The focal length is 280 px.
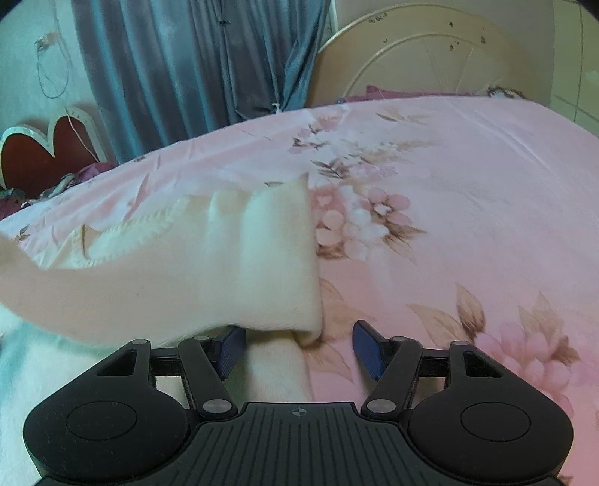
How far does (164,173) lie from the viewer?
345 millimetres

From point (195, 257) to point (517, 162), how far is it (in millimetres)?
385

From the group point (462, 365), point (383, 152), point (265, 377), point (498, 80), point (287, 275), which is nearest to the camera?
point (462, 365)

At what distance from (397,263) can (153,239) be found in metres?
0.22

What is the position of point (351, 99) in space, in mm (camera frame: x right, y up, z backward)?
(281, 862, -1318)

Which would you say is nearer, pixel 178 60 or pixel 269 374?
pixel 269 374

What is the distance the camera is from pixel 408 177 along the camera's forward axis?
261 millimetres

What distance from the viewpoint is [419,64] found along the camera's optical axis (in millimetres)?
1202

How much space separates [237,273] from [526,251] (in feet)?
0.75

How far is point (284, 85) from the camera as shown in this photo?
125.0cm

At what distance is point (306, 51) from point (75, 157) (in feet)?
4.88

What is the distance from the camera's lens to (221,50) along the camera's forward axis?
104.7 centimetres

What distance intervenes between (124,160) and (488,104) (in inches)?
67.97

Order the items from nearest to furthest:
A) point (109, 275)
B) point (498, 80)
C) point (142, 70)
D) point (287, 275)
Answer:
point (287, 275) < point (109, 275) < point (142, 70) < point (498, 80)

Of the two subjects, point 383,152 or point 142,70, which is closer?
point 383,152

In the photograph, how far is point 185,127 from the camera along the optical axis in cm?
131.8

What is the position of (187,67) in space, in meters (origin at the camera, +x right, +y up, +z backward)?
(-0.561, 0.963, -1.082)

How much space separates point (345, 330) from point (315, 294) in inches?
1.16

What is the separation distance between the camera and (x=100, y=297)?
0.624ft

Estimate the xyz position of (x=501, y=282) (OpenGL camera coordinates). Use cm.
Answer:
(14.2, -1.7, -15.9)

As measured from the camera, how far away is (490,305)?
0.491 feet

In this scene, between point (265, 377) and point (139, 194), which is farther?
point (139, 194)

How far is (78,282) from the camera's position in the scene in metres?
0.20
